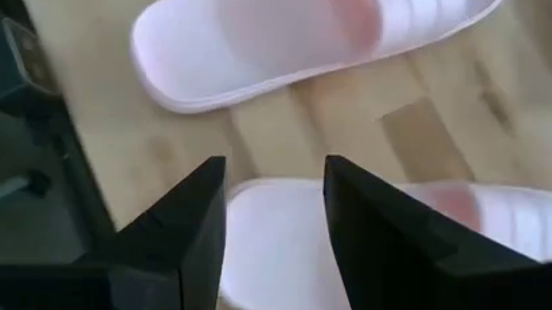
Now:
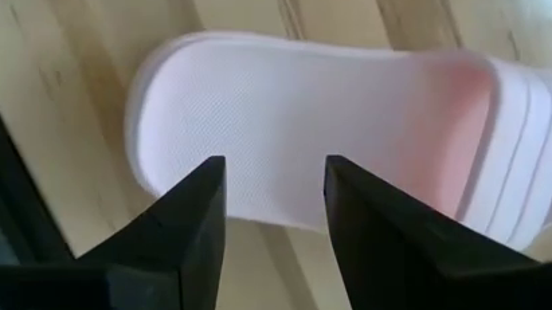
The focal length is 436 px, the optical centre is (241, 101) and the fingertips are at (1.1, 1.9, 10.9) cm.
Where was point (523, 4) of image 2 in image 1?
[521, 136]
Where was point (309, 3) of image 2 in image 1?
[337, 147]
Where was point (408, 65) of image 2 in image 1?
[420, 190]
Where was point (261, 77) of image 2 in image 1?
[305, 212]
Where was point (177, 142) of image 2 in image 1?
[245, 263]
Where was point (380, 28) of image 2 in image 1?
[396, 163]
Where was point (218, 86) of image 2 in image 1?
[272, 218]
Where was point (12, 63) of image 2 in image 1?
[130, 206]
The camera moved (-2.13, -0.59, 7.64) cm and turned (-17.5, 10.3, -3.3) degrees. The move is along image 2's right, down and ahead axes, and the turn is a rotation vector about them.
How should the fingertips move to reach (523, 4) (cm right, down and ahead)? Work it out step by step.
In image 1: (521, 136)
Lens distortion: small
Without the rotation = (521, 136) rotated by (17.5, -10.3, 3.3) degrees = (425, 17)
Parallax in x = 425 − 523 = -98 px
Pixels from centre = 425 − 241 = 184 px
Depth = (focal length × move right − pixels from centre × move ahead) ÷ parallax = (436 × (-2.13) − 184 × 7.64) ÷ (-98) = (-928.68 − 1405.76) ÷ (-98) = -2334.44 ÷ (-98) = 23.8 cm
Right of the camera ≈ 15.5 cm
Down from the camera ≈ -5.4 cm
Offset = (right, down, depth) − fingertips = (15.5, -5.4, 23.8) − (1.1, 1.9, 10.9) = (14.4, -7.3, 12.9) cm
Would closing now pinch that exact spot? no
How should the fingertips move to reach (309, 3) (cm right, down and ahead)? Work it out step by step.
In image 1: (337, 147)
Lens distortion: small
Without the rotation = (337, 147) rotated by (17.5, -10.3, 3.3) degrees = (258, 16)
Parallax in x = 258 − 309 = -51 px
Pixels from centre = 258 − 241 = 17 px
Depth = (focal length × move right − pixels from centre × move ahead) ÷ parallax = (436 × (-2.13) − 17 × 7.64) ÷ (-51) = (-928.68 − 129.88) ÷ (-51) = -1058.56 ÷ (-51) = 20.8 cm
Right of the camera = (x − centre x) × depth ÷ focal length = (309 − 241) × 20.8 ÷ 436 = 3.2 cm
Down from the camera = (y − centre y) × depth ÷ focal length = (3 − 101) × 20.8 ÷ 436 = -4.7 cm
Offset = (right, down, depth) − fingertips = (3.2, -4.7, 20.8) − (1.1, 1.9, 10.9) = (2.1, -6.6, 9.9) cm
Would closing now pinch that exact spot? no
